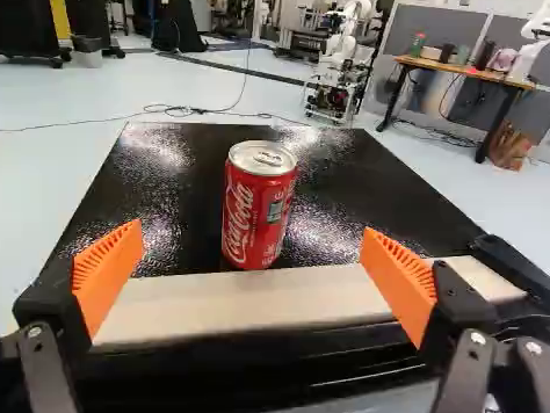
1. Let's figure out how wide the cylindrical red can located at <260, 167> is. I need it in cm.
5.3 centimetres
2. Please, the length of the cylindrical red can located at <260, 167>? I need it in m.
0.111 metres
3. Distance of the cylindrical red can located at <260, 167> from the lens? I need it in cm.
20.5 centimetres
